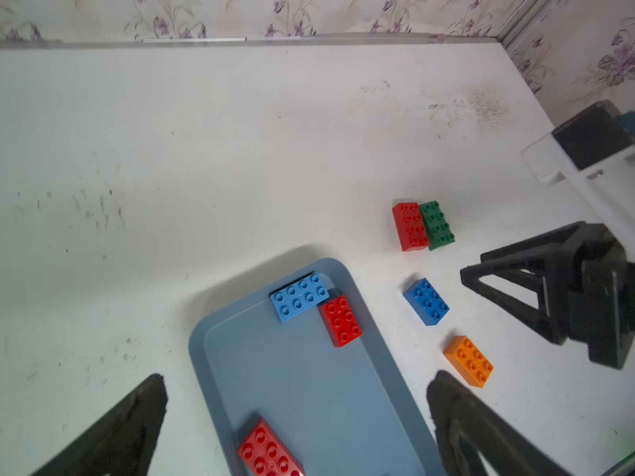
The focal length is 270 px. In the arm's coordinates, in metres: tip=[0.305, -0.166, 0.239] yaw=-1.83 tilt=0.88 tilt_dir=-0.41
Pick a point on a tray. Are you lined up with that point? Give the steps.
Tray: at (274, 371)
Spot straight below the gripper: (263, 365)
Gap right in the picture ≈ 0.013 m
Gap up in the picture ≈ -0.006 m
Picture right, in the arm's axes = (cos(yaw), sin(yaw)) = (cos(-1.83), sin(-1.83)) = (-0.256, -0.967)
Picture up, in the arm's axes = (-sin(yaw), cos(yaw)) = (0.967, -0.256)
Move = gap right · picture right + gap up · picture up = 0.013 · (-0.256, -0.967) + (-0.006) · (0.967, -0.256) = (-0.009, -0.011) m
New position = tip + move = (0.305, -0.166) + (-0.009, -0.011) = (0.296, -0.177) m
Distance to move = √((-0.009)² + (-0.011)²) = 0.014 m
Lined up (within 0.02 m)? 0.014 < 0.02, so yes
